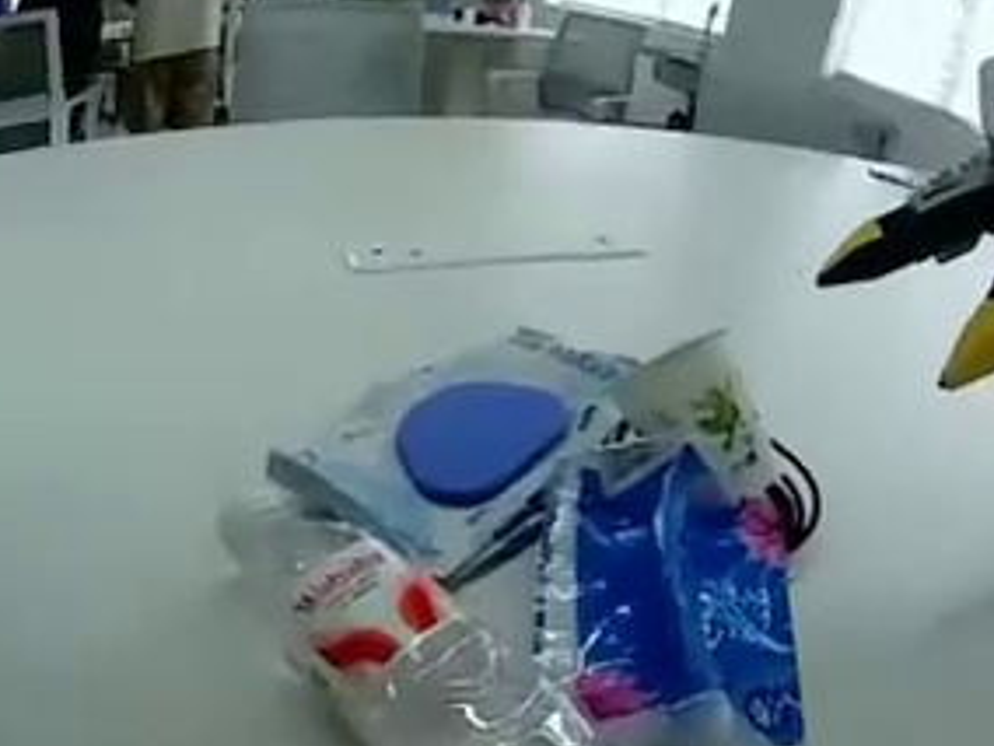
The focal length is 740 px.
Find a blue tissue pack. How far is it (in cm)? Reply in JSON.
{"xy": [666, 621], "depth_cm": 27.1}
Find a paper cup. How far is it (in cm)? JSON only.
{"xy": [691, 397], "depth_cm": 34.5}
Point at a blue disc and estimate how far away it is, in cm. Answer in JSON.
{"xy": [474, 439], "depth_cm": 37.9}
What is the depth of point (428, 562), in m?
0.304
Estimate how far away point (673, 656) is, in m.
0.255
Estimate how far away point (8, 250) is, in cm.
49.7
